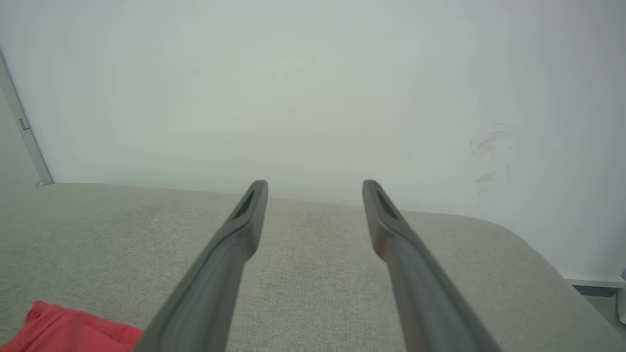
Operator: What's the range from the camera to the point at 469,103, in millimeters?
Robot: 548
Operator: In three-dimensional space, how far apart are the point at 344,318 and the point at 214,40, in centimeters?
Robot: 63.6
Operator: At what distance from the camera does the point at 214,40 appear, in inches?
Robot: 22.6
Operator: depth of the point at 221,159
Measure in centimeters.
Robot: 69.5
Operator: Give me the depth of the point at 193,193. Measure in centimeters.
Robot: 54.5
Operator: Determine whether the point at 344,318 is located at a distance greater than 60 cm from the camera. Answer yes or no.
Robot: No
